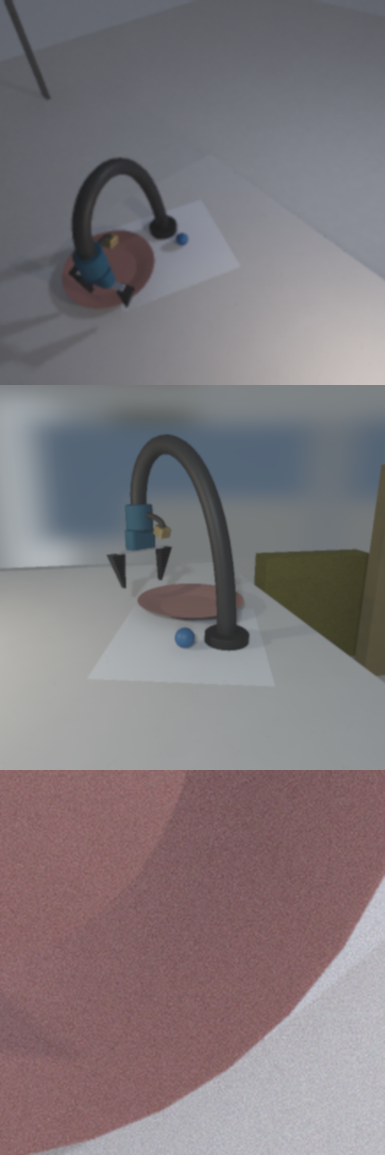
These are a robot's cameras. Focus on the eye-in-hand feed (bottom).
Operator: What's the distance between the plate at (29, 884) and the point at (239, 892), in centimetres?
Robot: 6.1 cm
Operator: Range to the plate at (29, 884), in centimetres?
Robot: 17.7 cm
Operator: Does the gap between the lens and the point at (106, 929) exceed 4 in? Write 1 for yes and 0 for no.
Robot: 1
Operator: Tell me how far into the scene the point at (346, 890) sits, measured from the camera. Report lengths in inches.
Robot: 6.4 in
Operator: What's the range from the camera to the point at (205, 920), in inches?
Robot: 6.9 in
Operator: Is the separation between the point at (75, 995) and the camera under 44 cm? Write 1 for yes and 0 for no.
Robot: 1
